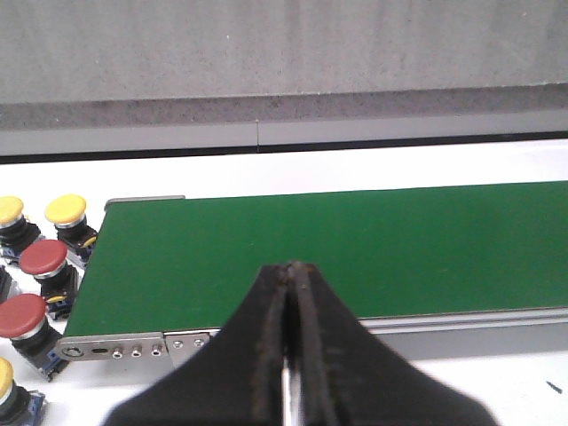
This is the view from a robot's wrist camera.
### Were the photo reflected across its horizontal midline, where would the yellow button seen at x=66, y=209 end up, left or right?
A) right B) left
B

### Trimming the image from the top edge downward, which of the yellow button seen at x=66, y=209 or the red button seen at x=22, y=311 stays visible longer?
A) the red button B) the yellow button
A

